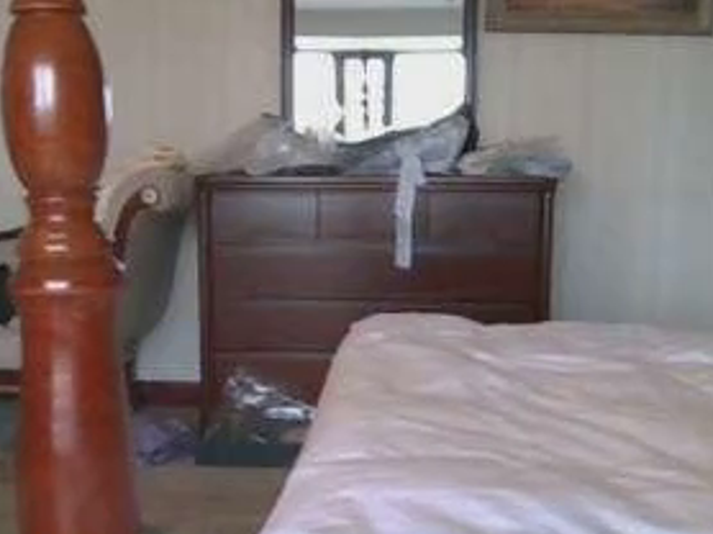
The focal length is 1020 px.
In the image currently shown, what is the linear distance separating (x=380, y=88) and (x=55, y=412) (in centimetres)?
308.3

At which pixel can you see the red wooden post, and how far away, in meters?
(57,142), 0.759 meters

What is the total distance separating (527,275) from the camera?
333.2cm

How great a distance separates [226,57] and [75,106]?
3125 millimetres

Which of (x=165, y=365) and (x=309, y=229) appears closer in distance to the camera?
(x=309, y=229)

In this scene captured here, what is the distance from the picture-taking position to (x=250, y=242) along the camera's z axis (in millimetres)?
3361

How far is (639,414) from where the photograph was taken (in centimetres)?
118.9

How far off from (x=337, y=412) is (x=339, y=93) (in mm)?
2653

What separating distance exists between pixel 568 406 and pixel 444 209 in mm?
2106

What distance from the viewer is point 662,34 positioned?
3727 mm

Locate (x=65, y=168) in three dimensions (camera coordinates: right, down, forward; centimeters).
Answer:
(-22.1, -7.5, 76.6)

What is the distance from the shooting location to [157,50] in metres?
3.814

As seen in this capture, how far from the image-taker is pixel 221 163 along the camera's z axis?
3.477 meters

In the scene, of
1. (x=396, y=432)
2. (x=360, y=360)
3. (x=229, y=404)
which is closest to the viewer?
(x=396, y=432)

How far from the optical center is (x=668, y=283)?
381.0 cm

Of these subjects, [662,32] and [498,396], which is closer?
[498,396]

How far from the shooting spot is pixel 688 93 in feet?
12.286

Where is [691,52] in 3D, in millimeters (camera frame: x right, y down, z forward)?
(1203, -767, 3731)
